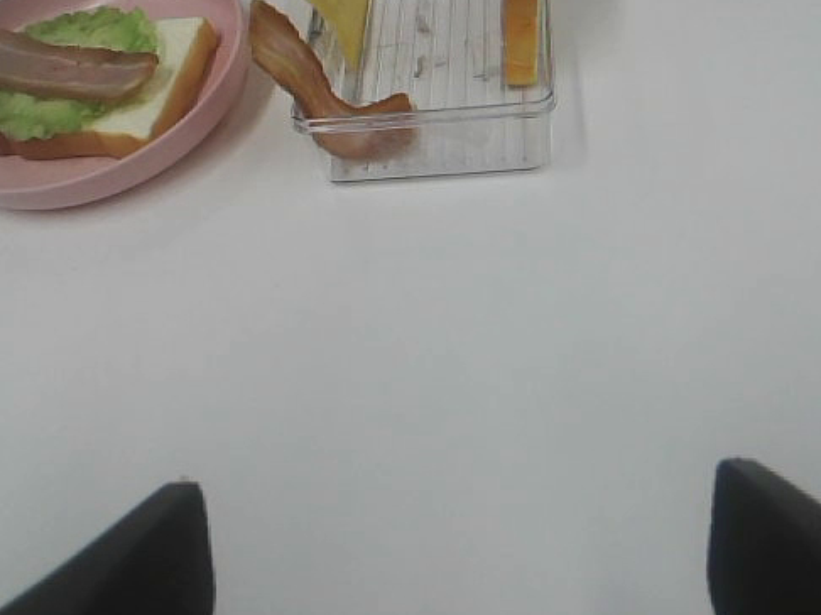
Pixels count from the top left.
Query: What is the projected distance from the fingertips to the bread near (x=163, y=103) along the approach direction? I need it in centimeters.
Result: 39.2
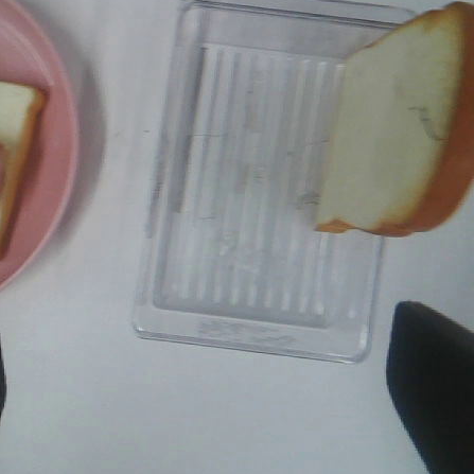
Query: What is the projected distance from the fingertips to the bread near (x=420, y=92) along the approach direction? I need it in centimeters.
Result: 12.8
